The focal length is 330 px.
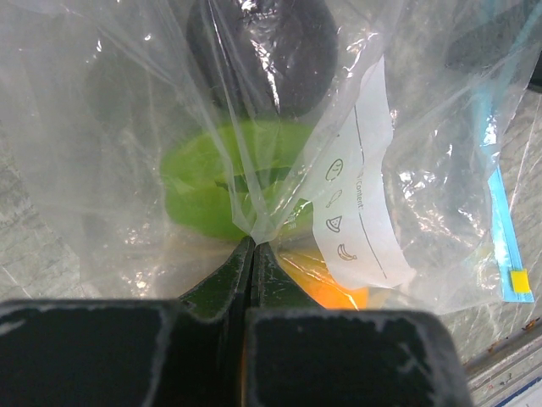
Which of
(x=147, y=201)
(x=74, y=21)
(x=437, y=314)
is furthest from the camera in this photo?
(x=437, y=314)

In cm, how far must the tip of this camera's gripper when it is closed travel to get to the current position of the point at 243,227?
2.5

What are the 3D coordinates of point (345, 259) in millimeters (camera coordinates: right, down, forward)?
(36, 25, 159)

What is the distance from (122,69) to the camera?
0.154m

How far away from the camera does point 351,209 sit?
155mm

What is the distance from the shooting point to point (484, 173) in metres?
0.242

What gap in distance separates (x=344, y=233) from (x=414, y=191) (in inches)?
4.11

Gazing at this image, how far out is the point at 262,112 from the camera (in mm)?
171

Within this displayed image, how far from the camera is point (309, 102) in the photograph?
0.184m

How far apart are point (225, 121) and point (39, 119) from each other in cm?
8.4

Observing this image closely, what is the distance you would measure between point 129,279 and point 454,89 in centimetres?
23.7

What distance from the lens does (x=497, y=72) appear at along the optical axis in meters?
0.226

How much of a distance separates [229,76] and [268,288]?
0.118 meters

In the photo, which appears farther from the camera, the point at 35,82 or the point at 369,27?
the point at 369,27

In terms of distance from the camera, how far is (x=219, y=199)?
0.168 meters

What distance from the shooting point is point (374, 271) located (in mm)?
161

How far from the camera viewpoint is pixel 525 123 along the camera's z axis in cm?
25.8

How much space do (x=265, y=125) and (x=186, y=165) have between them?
44mm

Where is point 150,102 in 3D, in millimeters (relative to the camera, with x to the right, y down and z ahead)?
(-59, -51, 162)

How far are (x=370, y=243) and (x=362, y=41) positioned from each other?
11.8cm

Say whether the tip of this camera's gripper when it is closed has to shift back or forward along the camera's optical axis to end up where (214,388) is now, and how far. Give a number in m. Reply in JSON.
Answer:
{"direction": "back", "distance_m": 0.088}

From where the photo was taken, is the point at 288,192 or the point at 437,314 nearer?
the point at 288,192

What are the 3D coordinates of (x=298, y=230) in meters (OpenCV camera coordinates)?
(0.014, 0.012, 0.163)

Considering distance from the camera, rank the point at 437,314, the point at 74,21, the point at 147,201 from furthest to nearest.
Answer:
the point at 437,314 → the point at 147,201 → the point at 74,21

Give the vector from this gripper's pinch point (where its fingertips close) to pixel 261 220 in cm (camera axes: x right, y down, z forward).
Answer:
(-0.5, -1.2, 0.5)

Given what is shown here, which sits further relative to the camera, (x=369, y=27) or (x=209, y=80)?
(x=369, y=27)

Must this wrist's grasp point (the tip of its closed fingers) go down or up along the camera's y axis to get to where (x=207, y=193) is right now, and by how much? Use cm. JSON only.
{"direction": "up", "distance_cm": 2.5}
